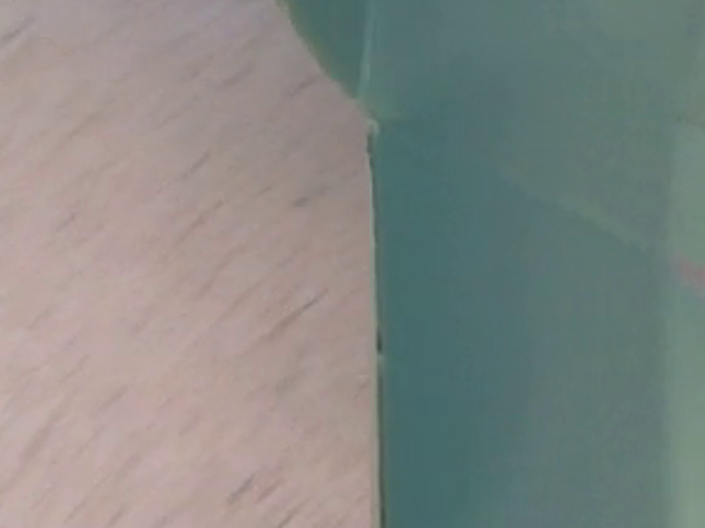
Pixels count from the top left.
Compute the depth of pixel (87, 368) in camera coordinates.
Approx. 29.5 cm.
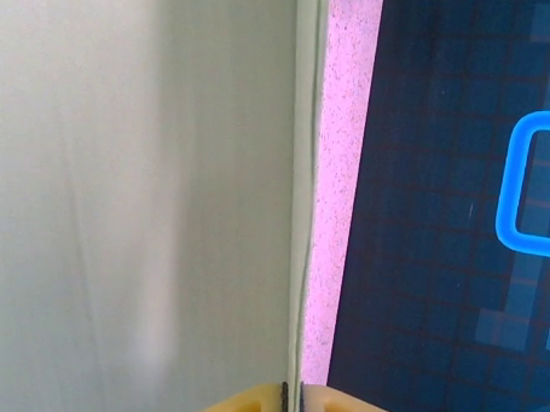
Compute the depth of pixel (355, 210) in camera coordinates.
Approx. 50.3 cm.
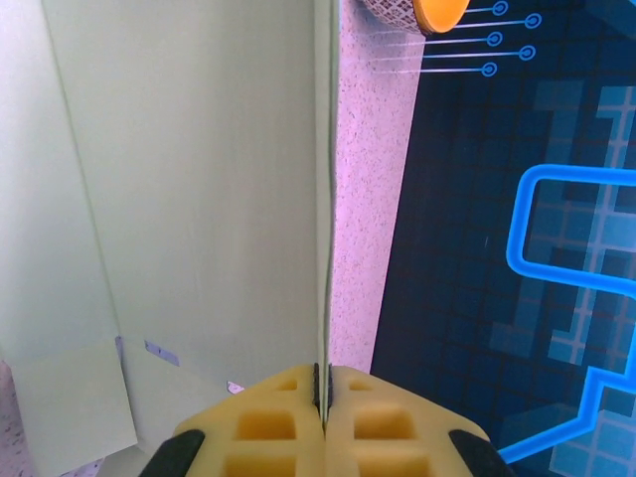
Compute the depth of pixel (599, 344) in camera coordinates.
Approx. 42.6 cm.
